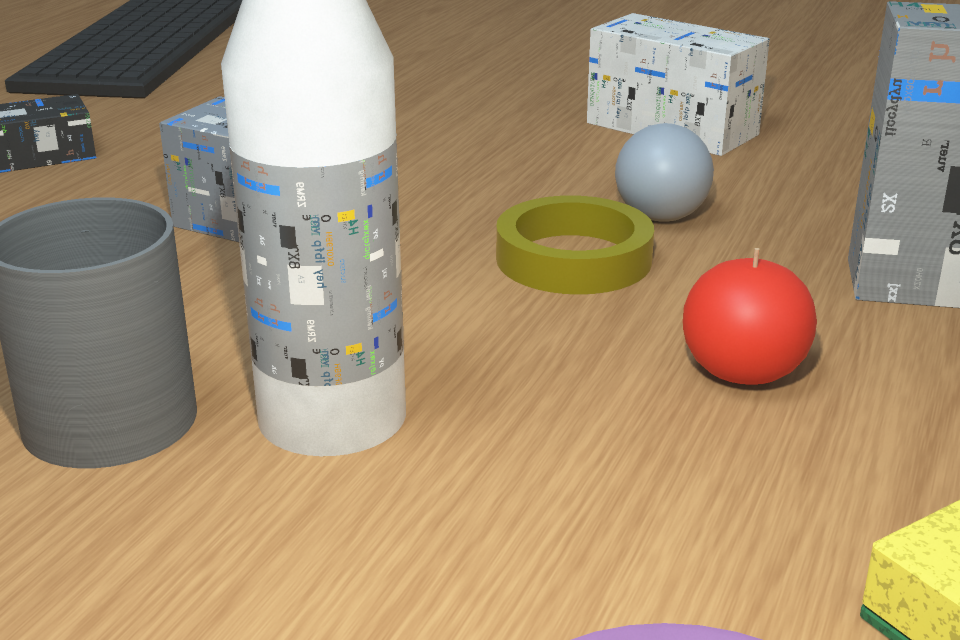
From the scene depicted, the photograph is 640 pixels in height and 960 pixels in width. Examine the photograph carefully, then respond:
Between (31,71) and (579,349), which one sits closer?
(579,349)

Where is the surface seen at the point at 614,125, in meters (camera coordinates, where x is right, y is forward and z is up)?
(0.111, 1.017, 0.161)

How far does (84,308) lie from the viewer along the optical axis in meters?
0.553

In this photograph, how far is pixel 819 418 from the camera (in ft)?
2.069

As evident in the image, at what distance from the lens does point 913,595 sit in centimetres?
47.0

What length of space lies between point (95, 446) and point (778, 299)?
0.344 meters

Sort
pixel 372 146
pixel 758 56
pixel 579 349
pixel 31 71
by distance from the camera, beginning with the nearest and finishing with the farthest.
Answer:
pixel 372 146
pixel 579 349
pixel 758 56
pixel 31 71

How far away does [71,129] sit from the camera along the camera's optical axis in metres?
0.945

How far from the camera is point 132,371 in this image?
1.895 ft

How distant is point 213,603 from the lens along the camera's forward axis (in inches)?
19.98

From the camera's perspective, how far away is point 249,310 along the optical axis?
1.922 ft

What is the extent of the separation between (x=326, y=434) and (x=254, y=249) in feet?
0.323

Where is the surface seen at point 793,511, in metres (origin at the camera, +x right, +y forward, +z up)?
(0.143, 0.562, -0.087)

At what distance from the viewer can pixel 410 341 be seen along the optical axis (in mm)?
703

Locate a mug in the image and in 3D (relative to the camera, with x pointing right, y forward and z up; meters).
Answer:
[95,331], at (-0.175, 0.560, -0.005)

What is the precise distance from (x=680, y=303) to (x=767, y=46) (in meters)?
0.324

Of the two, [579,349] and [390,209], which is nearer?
[390,209]

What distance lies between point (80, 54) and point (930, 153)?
79.7 cm
